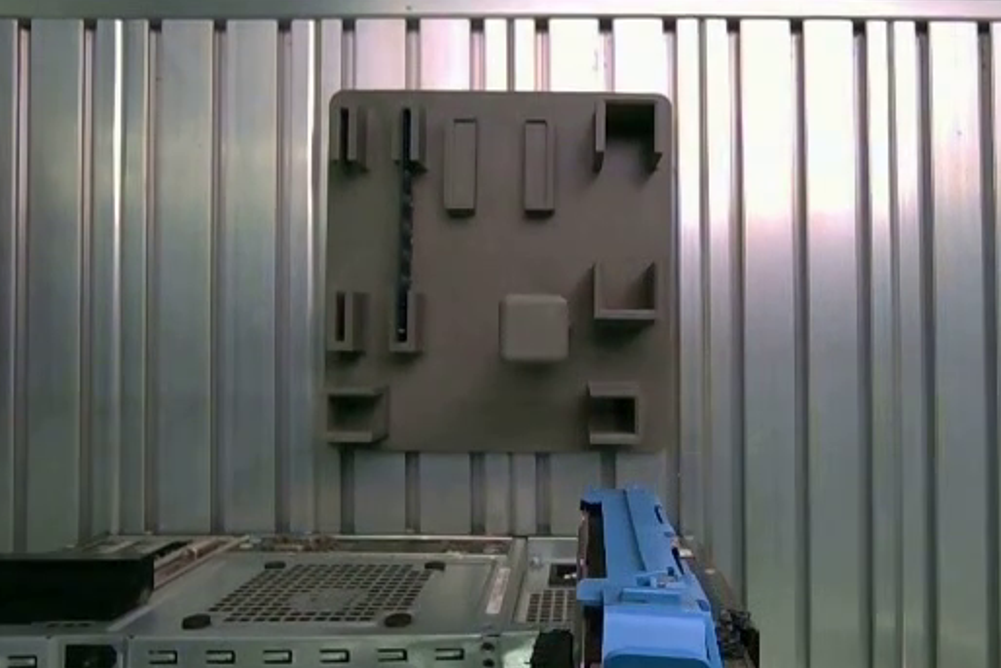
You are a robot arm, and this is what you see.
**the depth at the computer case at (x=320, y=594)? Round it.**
Close to 34 cm.

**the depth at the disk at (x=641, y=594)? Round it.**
Close to 14 cm.

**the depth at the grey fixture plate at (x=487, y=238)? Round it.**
Close to 46 cm.

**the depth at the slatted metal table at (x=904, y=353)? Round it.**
Close to 47 cm.

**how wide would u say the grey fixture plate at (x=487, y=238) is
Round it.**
It measures about 21 cm.

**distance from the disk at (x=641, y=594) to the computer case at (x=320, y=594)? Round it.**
Around 25 cm.

